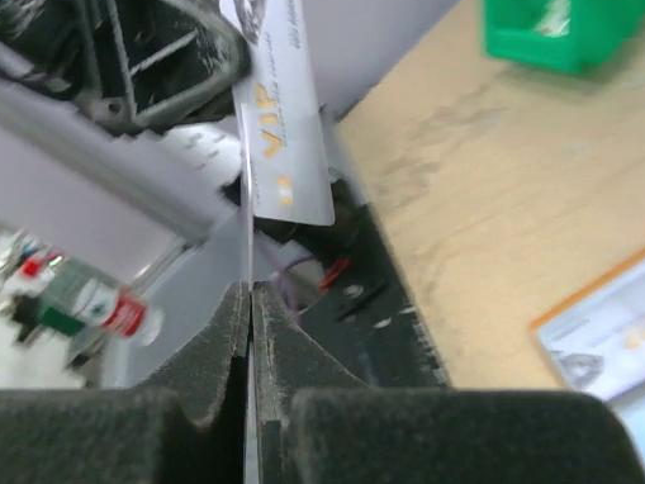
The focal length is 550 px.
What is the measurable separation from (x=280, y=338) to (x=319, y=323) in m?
0.491

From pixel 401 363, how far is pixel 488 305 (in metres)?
0.088

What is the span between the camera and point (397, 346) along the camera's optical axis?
49.5cm

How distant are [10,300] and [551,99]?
1.588 meters

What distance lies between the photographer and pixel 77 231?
1043mm

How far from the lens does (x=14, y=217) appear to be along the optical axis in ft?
3.350

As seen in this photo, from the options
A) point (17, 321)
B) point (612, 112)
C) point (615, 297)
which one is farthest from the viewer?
point (17, 321)

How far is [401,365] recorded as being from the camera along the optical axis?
0.482m

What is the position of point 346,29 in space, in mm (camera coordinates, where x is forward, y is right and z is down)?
(771, 32, -296)

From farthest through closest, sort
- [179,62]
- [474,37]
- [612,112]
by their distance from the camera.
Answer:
[474,37] > [612,112] > [179,62]

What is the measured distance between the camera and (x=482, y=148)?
0.548 metres

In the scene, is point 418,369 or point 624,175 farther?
point 418,369

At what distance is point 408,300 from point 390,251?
0.071 m

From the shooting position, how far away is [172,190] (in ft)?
2.909

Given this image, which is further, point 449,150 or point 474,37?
point 474,37

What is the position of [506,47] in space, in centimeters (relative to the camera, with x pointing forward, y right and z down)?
(54.1, 17.2, -18.5)

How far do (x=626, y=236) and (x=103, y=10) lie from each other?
361mm

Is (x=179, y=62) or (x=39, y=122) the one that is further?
(x=39, y=122)

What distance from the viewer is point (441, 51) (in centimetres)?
68.7

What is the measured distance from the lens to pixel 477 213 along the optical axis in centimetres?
51.1

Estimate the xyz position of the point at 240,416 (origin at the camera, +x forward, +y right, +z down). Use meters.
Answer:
(0.060, -0.009, 0.019)

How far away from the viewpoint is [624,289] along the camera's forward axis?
0.368 meters

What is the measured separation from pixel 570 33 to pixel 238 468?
0.487 metres
